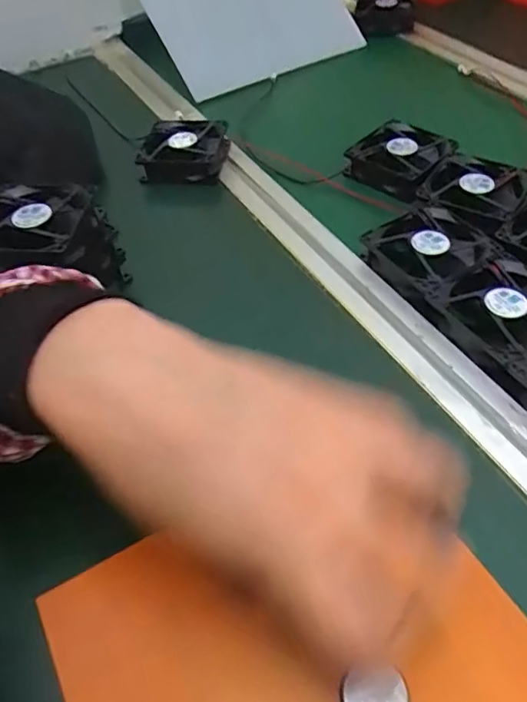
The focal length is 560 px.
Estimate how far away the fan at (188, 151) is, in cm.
56.6
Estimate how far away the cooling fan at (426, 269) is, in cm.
44.0
